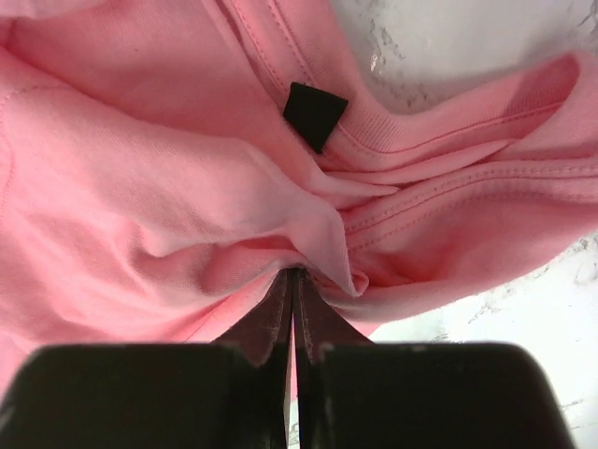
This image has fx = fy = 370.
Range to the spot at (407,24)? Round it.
4 in
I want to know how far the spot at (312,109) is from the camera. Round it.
4 in
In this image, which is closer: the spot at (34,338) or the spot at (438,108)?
The spot at (438,108)
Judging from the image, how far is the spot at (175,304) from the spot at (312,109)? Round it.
4 in
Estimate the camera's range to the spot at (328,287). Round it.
6 in
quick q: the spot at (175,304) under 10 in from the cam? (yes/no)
Yes
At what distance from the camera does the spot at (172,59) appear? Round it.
4 in
